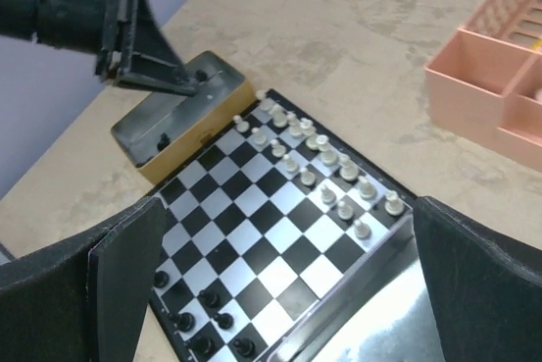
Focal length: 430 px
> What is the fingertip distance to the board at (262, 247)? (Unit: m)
about 0.315 m
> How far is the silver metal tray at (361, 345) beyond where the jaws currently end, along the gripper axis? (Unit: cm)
about 2.8 cm
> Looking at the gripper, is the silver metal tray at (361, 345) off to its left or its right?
right
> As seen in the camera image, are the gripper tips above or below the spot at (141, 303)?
above
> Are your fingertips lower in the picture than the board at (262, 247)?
no
